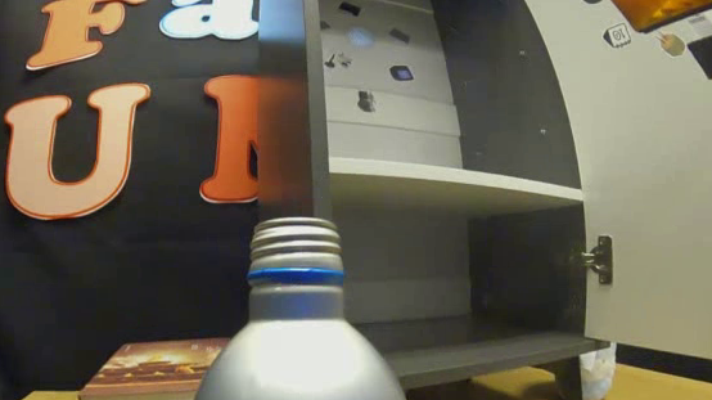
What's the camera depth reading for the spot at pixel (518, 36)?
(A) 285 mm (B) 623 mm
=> B
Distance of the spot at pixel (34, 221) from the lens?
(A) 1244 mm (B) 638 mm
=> B
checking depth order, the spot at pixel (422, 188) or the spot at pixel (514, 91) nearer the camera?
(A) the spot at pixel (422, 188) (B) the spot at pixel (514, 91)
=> A
